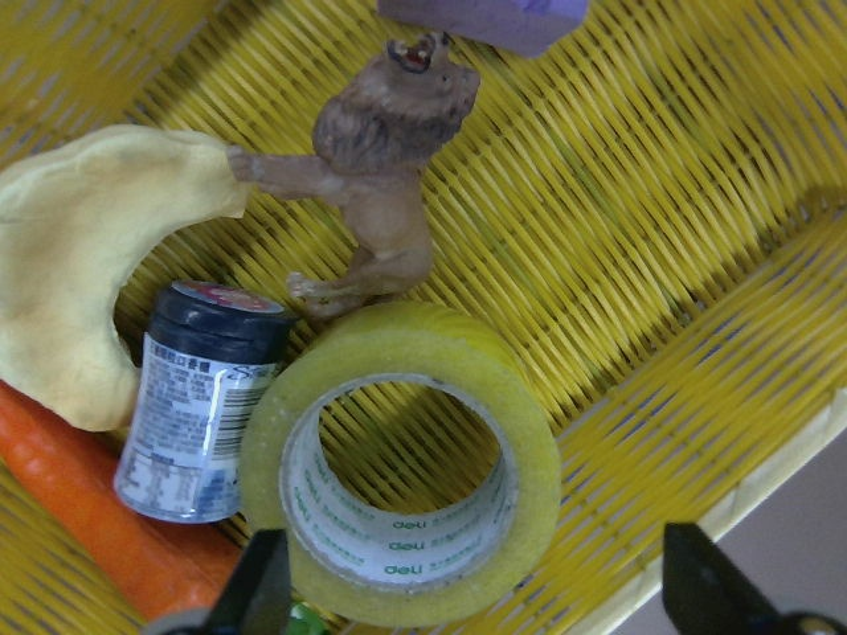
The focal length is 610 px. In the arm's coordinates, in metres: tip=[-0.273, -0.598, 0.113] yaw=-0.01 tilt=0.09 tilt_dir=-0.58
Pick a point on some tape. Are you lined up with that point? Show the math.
Tape: pixel (399, 463)
Where the gripper would land: (437, 419)
Gap right in the picture ≈ -0.017 m
Gap up in the picture ≈ -0.019 m
Picture right, in the arm's axes = (cos(yaw), sin(yaw)) = (cos(-0.01), sin(-0.01)) = (1.000, -0.010)
Picture up, in the arm's axes = (-sin(yaw), cos(yaw)) = (0.010, 1.000)
Move = gap right * picture right + gap up * picture up = -0.017 * (1.000, -0.010) + (-0.019) * (0.010, 1.000) = (-0.017, -0.019) m
Target = tip + move = (-0.273, -0.598) + (-0.017, -0.019) = (-0.290, -0.617) m
Distance to move = sqrt((-0.017)^2 + (-0.019)^2) = 0.025 m
Lined up (within 0.02 m)? 0.025 >= 0.02, so no
